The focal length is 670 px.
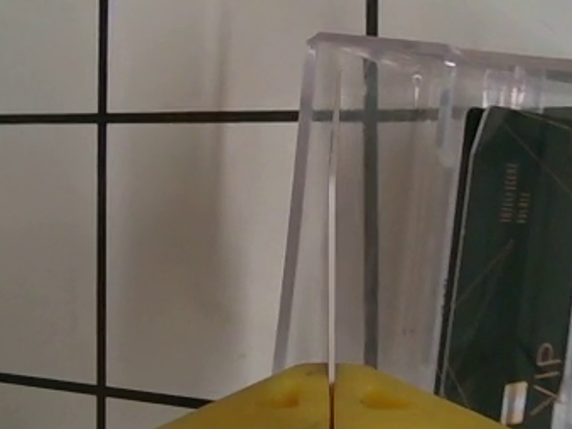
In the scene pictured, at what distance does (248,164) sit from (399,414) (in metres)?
0.156

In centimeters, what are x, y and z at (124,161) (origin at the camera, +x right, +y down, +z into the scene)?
(-5.8, -2.0, 24.3)

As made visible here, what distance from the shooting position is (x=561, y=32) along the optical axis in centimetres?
18.9

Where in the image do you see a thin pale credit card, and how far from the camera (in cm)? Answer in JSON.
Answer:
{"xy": [331, 257], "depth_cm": 21.7}

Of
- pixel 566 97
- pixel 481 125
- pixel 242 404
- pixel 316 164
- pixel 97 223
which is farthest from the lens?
pixel 97 223

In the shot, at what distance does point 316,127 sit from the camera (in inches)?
8.54

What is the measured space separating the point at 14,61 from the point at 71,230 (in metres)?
0.069

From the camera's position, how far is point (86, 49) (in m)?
0.245

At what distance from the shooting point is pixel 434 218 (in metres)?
0.205

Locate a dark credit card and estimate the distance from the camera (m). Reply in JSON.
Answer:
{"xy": [513, 240], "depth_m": 0.167}

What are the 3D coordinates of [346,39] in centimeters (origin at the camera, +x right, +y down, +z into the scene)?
(2.0, -5.6, 21.1)

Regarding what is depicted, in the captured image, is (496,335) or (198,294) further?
(198,294)

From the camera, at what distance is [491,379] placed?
0.561 feet

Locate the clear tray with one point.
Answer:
[454, 59]

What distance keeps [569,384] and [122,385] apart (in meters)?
0.153

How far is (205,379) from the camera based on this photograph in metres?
0.239

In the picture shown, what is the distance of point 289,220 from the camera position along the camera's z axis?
223 mm

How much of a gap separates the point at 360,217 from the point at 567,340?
70 millimetres

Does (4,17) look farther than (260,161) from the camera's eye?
Yes

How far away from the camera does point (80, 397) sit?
25.7cm
